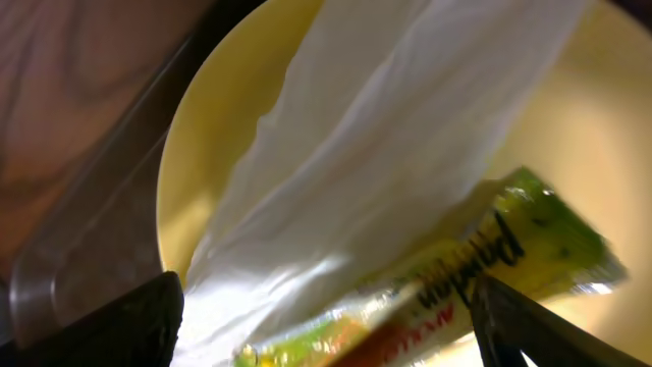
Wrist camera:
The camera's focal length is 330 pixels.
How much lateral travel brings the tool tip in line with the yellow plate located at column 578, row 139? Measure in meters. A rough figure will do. right by 0.08m
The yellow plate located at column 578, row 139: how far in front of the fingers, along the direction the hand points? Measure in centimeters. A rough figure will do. 3cm
